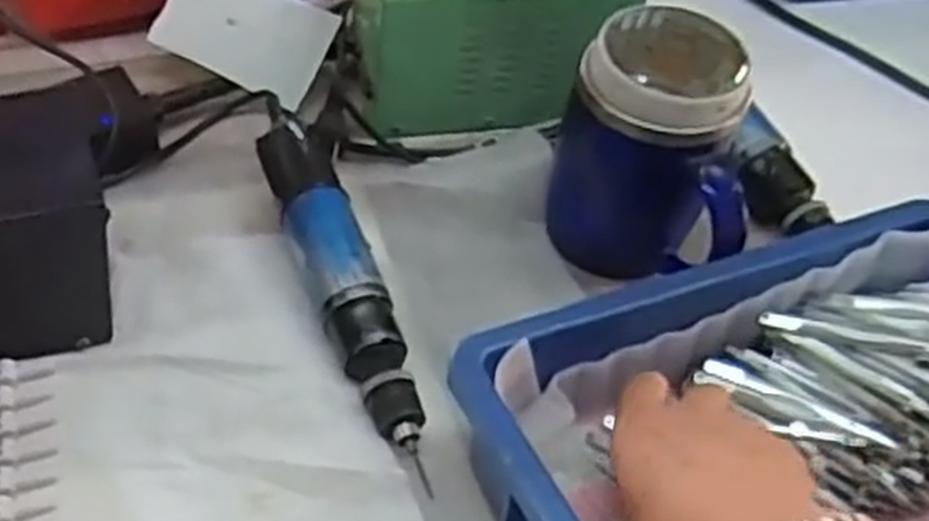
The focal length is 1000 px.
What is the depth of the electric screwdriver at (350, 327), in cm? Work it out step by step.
Edges: (280, 116), (430, 494)
True size across the line of sight ~ 21.5 cm
Size in the image = sqrt((430 - 280)**2 + (494 - 116)**2) = 407 px
Distance = focal length * true size / size in the image = 1000 * 21.5 / 407 = 52.8 cm
